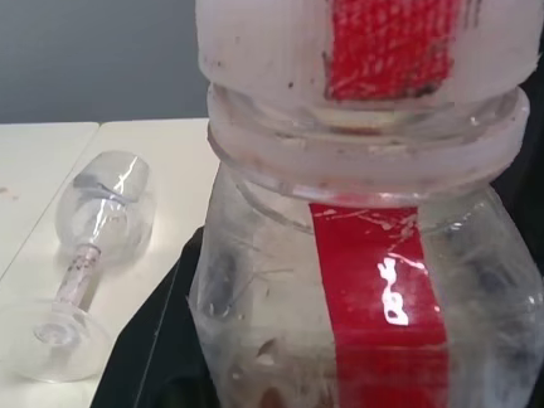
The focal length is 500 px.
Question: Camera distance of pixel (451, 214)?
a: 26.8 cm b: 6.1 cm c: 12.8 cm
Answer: b

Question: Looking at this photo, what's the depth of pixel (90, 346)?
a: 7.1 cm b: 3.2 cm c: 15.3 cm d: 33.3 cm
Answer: d

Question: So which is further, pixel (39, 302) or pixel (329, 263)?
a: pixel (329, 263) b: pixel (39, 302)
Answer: b

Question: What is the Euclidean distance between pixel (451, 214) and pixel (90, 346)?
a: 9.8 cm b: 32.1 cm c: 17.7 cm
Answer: b

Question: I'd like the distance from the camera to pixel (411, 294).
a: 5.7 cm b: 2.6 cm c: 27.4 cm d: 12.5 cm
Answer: a

